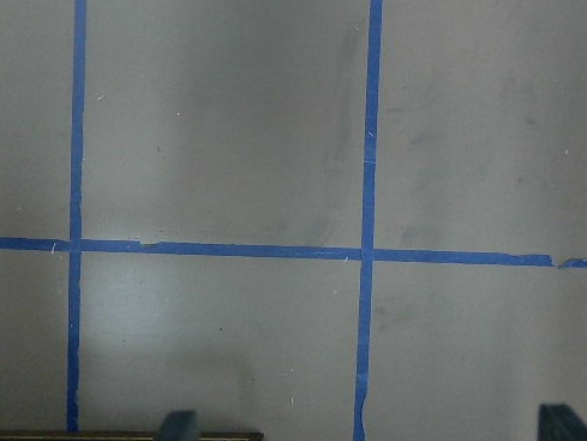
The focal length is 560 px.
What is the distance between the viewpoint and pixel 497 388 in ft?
1.522

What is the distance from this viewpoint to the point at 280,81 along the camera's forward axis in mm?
459

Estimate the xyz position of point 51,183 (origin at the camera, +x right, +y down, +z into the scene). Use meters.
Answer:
(-0.202, -0.031, 0.475)

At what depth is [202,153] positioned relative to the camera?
46.7cm

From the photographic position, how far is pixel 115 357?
0.482 m

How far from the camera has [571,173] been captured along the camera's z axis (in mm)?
449

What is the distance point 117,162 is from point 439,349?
312 mm

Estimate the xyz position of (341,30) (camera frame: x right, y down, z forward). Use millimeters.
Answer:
(39, -155, 453)

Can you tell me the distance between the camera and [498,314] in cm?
46.0

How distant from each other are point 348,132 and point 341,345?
17.8 cm

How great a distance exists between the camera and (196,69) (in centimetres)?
46.2

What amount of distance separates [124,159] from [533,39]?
35.1 centimetres

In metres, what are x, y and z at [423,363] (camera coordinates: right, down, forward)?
(0.109, 0.121, 0.466)

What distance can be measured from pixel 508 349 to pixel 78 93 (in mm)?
417

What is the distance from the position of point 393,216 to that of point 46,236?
291mm

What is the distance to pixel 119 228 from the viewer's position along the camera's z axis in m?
0.475

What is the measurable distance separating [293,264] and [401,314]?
100 millimetres

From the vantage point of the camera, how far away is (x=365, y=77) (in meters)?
0.455
